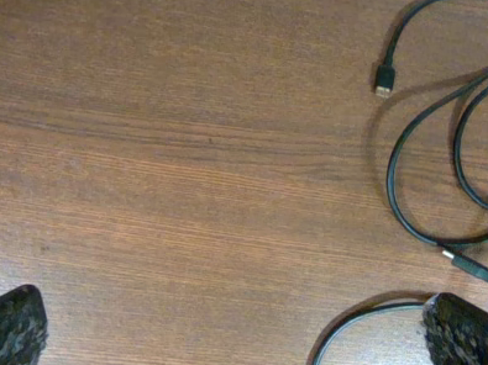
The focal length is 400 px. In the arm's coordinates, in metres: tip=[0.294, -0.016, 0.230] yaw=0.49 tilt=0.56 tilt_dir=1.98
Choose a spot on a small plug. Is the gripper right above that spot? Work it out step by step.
Small plug: at (386, 72)
Going straight down, the gripper lands at: (228, 240)
Offset right in the image ≈ 0.136 m
Offset up in the image ≈ 0.147 m
Image right, in the arm's axes = (cos(yaw), sin(yaw)) = (cos(0.49), sin(0.49)) = (0.882, 0.471)
Image up, in the arm's axes = (-sin(yaw), cos(yaw)) = (-0.471, 0.882)
Move = offset right × image right + offset up × image up = 0.136 × (0.882, 0.471) + 0.147 × (-0.471, 0.882) = (0.051, 0.194) m
Goal = tip + move = (0.294, -0.016) + (0.051, 0.194) = (0.345, 0.178) m
Distance to move = √(0.051² + 0.194²) = 0.201 m
Lined up (within 0.02 m)? 0.201 ≥ 0.02, so no
